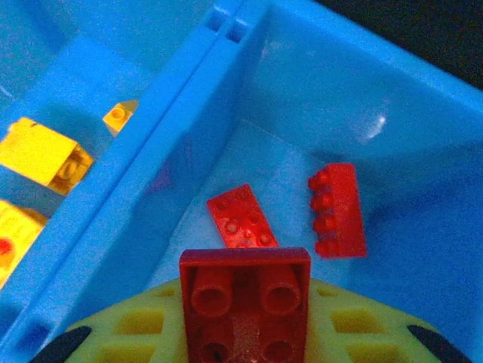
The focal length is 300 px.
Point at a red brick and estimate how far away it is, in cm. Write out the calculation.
Pixel: (245, 299)
Edge pixels: (183, 305), (308, 305)
Size in pixels = 308 - 183 = 125 px
True size ≈ 3.1 cm
Distance = focal length × true size / size in pixels = 300 × 3.1 / 125 = 7.4 cm
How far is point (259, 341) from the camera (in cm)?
7.5
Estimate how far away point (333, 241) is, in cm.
19.7
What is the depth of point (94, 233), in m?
0.098
